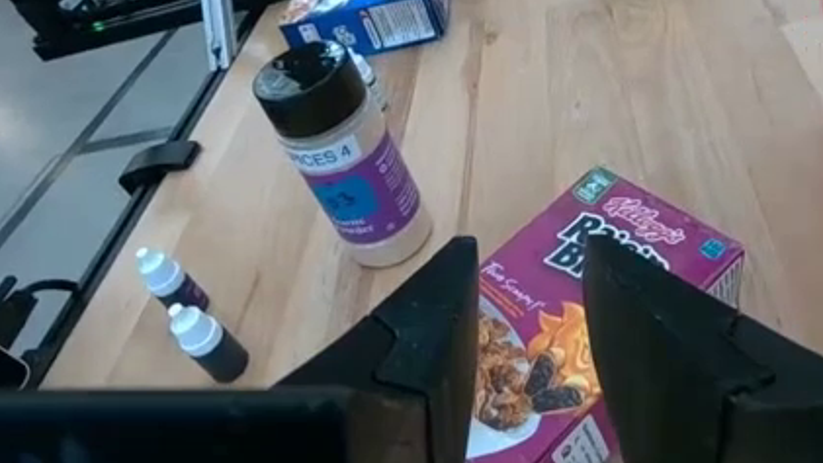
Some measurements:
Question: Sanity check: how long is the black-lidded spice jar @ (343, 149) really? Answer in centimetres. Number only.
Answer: 11.8

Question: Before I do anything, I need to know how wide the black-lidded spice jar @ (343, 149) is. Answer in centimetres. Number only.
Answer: 4.3

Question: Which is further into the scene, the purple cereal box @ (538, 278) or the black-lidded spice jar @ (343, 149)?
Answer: black-lidded spice jar

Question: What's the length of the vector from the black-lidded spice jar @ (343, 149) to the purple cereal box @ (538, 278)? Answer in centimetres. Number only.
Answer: 10.1

